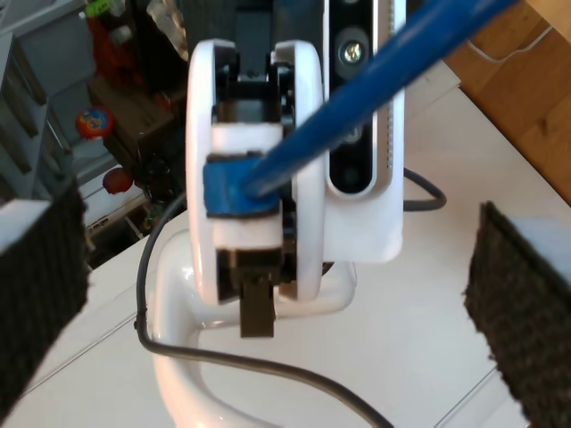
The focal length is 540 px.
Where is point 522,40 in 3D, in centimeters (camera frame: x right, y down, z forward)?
(72.6, -54.2, 172.6)

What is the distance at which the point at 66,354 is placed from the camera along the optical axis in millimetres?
1457

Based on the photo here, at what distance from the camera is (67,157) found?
14.512ft

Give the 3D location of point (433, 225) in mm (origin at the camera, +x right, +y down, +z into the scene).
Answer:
(455, 42, 1757)

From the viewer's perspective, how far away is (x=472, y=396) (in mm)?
1483

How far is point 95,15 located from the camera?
9.672ft

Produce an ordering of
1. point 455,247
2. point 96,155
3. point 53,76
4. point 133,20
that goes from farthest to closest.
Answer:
point 96,155, point 53,76, point 133,20, point 455,247

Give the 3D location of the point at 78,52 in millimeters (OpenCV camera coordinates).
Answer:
(-1350, -1015, 3470)

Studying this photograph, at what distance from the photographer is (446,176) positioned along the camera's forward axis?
1.872 meters

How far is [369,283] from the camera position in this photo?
5.293 ft

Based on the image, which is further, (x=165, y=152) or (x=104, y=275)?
(x=165, y=152)

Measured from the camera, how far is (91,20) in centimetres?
297.9

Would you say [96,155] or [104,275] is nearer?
[104,275]

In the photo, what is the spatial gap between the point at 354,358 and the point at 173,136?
8.774 ft

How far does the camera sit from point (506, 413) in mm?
1461

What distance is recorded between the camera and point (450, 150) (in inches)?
75.46

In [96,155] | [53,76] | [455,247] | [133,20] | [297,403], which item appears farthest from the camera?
[96,155]

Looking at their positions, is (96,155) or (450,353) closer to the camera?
(450,353)

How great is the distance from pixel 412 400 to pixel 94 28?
2.603 metres

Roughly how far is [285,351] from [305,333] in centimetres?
7.7

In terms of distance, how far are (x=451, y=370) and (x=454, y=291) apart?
0.244m

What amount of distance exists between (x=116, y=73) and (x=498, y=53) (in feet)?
7.810

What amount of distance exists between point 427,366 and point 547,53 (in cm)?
101.7
